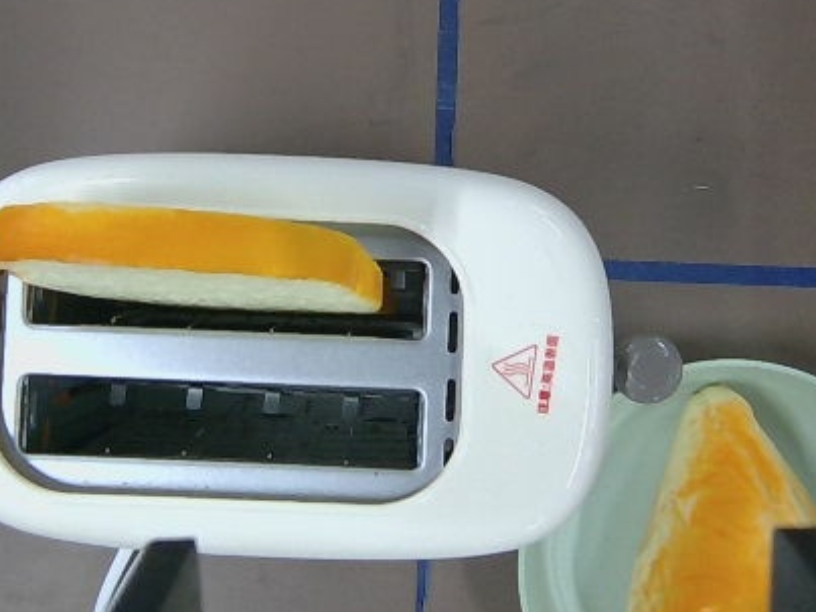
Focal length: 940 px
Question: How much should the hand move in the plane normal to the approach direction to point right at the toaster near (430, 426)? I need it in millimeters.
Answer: Left by 5 mm / down by 27 mm.

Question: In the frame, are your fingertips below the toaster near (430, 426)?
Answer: Yes.

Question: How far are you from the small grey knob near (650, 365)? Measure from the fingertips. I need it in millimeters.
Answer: About 181 mm.

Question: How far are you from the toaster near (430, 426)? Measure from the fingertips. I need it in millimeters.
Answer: About 145 mm.

